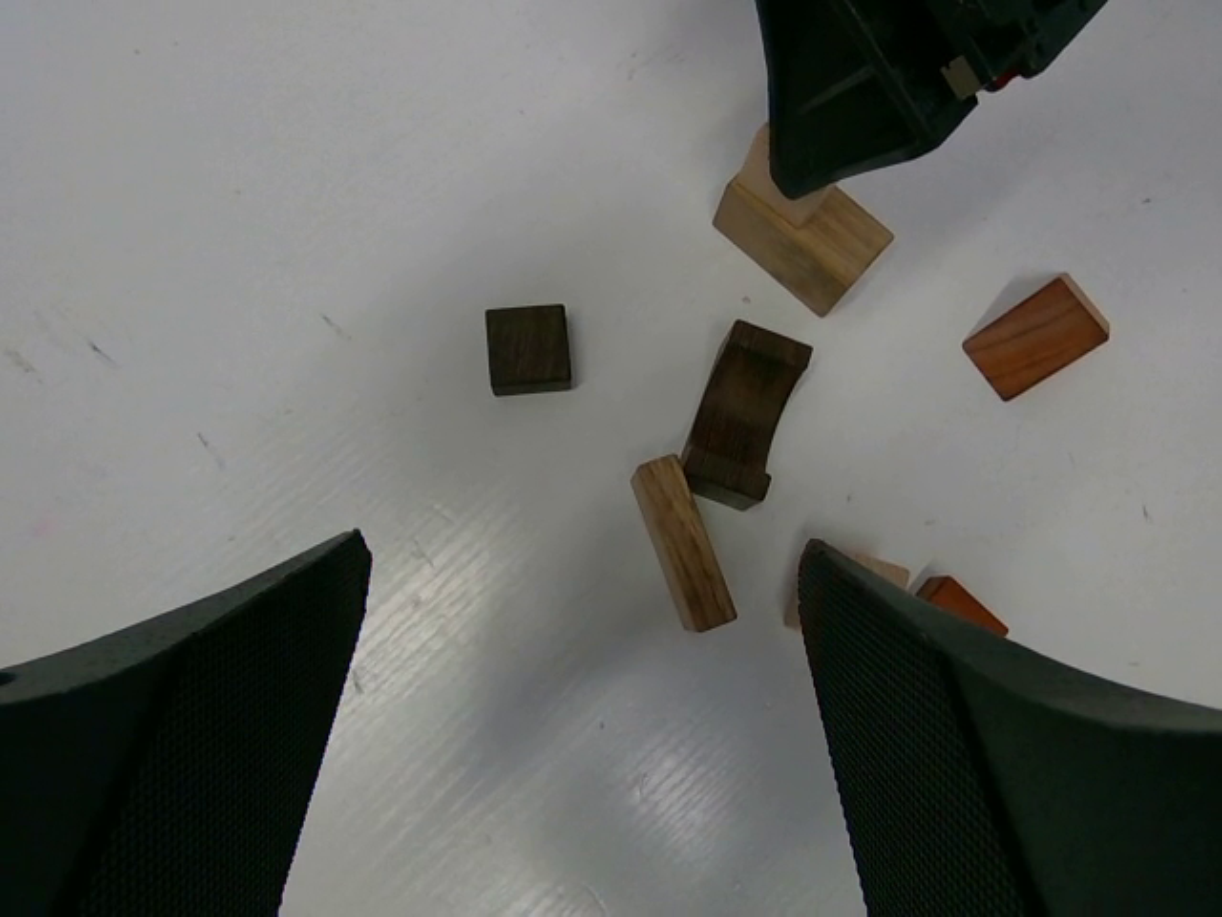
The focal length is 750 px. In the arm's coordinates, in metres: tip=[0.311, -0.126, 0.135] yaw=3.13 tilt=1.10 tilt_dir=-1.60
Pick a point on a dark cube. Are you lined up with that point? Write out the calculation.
Dark cube: at (527, 339)
Where the gripper would land, going straight down: (579, 586)
Gap right in the picture ~ -0.021 m
Gap up in the picture ~ 0.089 m
Picture right, in the arm's axes = (cos(yaw), sin(yaw)) = (cos(3.13), sin(3.13)) = (-1.000, 0.012)
Picture up, in the arm's axes = (-sin(yaw), cos(yaw)) = (-0.012, -1.000)
Move = gap right * picture right + gap up * picture up = -0.021 * (-1.000, 0.012) + 0.089 * (-0.012, -1.000) = (0.020, -0.089) m
New position = tip + move = (0.311, -0.126) + (0.020, -0.089) = (0.331, -0.215) m
Length of the move = sqrt(0.020**2 + (-0.089)**2) = 0.091 m
Lined up (within 0.02 m)? 0.091 >= 0.02, so no
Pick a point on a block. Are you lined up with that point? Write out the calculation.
Block: at (1054, 325)
Where the gripper would land, going straight down: (579, 586)
Gap right in the picture ~ 0.178 m
Gap up in the picture ~ 0.100 m
Picture right, in the arm's axes = (cos(yaw), sin(yaw)) = (cos(3.13), sin(3.13)) = (-1.000, 0.012)
Picture up, in the arm's axes = (-sin(yaw), cos(yaw)) = (-0.012, -1.000)
Move = gap right * picture right + gap up * picture up = 0.178 * (-1.000, 0.012) + 0.100 * (-0.012, -1.000) = (-0.179, -0.098) m
New position = tip + move = (0.311, -0.126) + (-0.179, -0.098) = (0.132, -0.224) m
Length of the move = sqrt((-0.179)**2 + (-0.098)**2) = 0.204 m
Lined up (within 0.02 m)? 0.204 >= 0.02, so no
